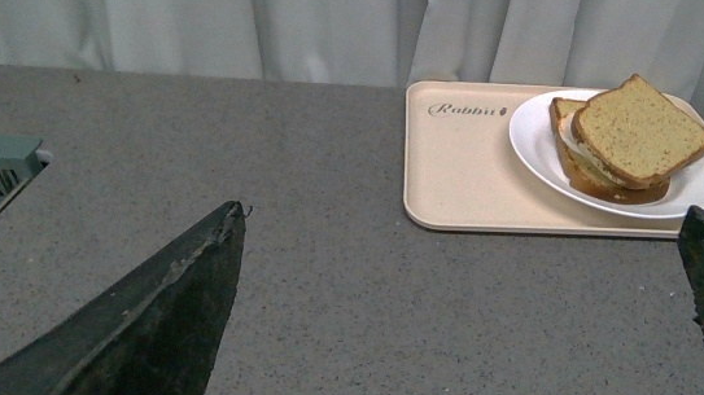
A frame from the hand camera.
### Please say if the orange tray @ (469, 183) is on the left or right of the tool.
Right.

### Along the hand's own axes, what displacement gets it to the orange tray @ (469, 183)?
Right: 54 mm, then down: 252 mm, then forward: 359 mm.

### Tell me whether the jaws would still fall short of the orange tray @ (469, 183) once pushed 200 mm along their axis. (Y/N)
Y.

